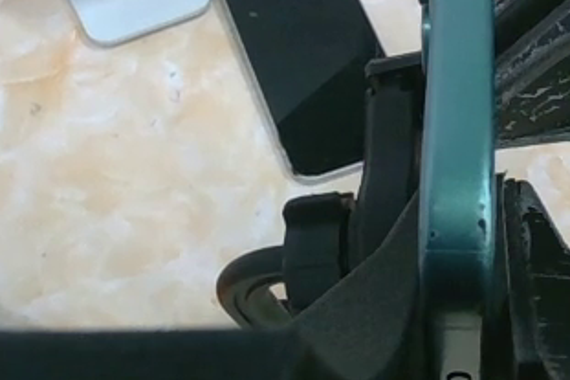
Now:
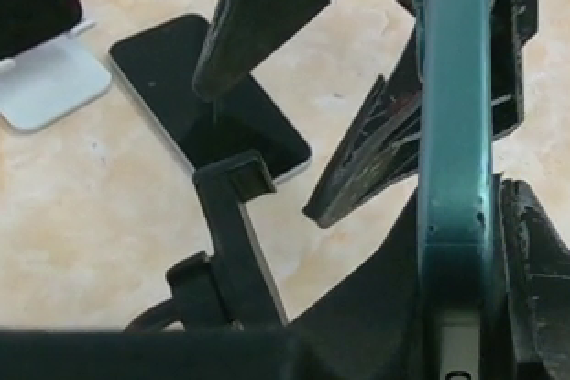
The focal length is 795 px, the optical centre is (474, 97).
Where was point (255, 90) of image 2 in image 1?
[371, 44]
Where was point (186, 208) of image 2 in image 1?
[255, 172]
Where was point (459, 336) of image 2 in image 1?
on the gripper
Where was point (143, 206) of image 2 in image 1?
[207, 160]
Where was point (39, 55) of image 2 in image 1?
out of view
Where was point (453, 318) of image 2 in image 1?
on the gripper
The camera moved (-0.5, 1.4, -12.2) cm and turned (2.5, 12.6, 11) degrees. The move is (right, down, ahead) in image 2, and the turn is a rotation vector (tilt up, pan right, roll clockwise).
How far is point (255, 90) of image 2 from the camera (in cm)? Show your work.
In image 1: (371, 44)
Lens distortion: small
Without the rotation = (371, 44) rotated by (-2.5, -12.6, -11) degrees = (181, 116)
Disparity in x = 181 − 255 = -74 px
Pixels from centre = 181 − 474 = -293 px
Depth = (focal length × move right − pixels from centre × move ahead) / disparity = (795 × (-0.5) − (-293) × (-12.2)) / (-74) = (-397.5 − 3574.6) / (-74) = -3972.1 / (-74) = 53.7 cm
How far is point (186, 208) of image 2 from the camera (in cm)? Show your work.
In image 1: (255, 172)
Lens distortion: small
Without the rotation = (255, 172) rotated by (-2.5, -12.6, -11) degrees = (75, 278)
Disparity in x = 75 − 186 = -111 px
Pixels from centre = 75 − 474 = -399 px
Depth = (focal length × move right − pixels from centre × move ahead) / disparity = (795 × (-0.5) − (-399) × (-12.2)) / (-111) = (-397.5 − 4867.8) / (-111) = -5265.3 / (-111) = 47.4 cm
